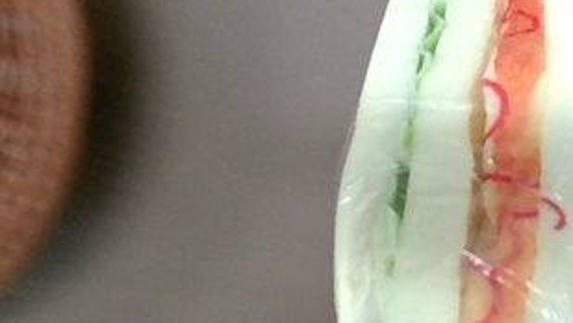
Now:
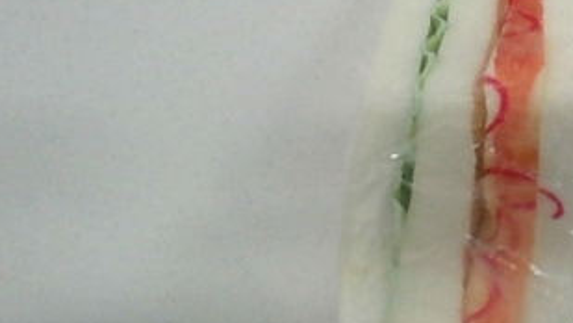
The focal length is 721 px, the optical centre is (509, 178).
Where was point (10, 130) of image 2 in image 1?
hidden
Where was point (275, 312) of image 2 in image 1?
out of view
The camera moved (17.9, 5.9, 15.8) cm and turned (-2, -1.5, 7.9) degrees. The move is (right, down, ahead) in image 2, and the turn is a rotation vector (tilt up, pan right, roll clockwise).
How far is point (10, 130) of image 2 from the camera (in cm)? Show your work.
In image 1: hidden, so can't triangulate
Estimated depth ≈ 21.6 cm
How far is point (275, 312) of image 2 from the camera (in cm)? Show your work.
In image 1: out of view, so can't triangulate
Estimated depth ≈ 23.0 cm
